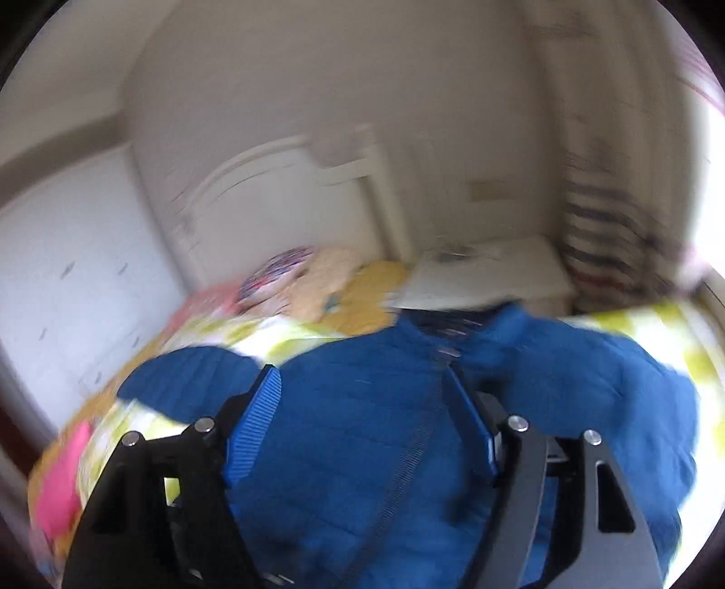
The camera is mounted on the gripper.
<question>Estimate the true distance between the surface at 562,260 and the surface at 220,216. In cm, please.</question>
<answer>Approx. 153.9 cm.</answer>
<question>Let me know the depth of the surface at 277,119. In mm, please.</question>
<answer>Approx. 968 mm.</answer>
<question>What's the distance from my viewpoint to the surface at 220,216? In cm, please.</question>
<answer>Approx. 132.9 cm.</answer>
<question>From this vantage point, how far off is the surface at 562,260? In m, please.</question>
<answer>Approx. 0.673 m.</answer>
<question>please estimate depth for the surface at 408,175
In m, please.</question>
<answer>Approx. 0.930 m.</answer>
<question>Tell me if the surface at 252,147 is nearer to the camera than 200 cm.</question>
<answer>Yes.</answer>
